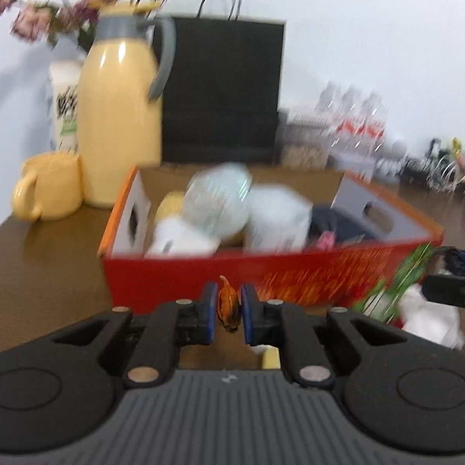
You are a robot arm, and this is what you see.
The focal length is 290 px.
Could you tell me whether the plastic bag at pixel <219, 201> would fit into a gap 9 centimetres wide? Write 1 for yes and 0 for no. 1
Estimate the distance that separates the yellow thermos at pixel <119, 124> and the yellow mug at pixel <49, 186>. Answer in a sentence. The vector from the yellow thermos at pixel <119, 124> to the yellow mug at pixel <49, 186> has a length of 13.7 centimetres.
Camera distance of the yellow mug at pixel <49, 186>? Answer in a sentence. The distance from the camera to the yellow mug at pixel <49, 186> is 36.2 centimetres.
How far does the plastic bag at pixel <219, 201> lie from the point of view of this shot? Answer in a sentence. The depth of the plastic bag at pixel <219, 201> is 25.3 centimetres.
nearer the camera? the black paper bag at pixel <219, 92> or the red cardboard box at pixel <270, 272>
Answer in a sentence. Of the black paper bag at pixel <219, 92> and the red cardboard box at pixel <270, 272>, the shallower in depth is the red cardboard box.
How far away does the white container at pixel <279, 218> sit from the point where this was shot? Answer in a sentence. The distance from the camera to the white container at pixel <279, 218> is 25.0 centimetres.
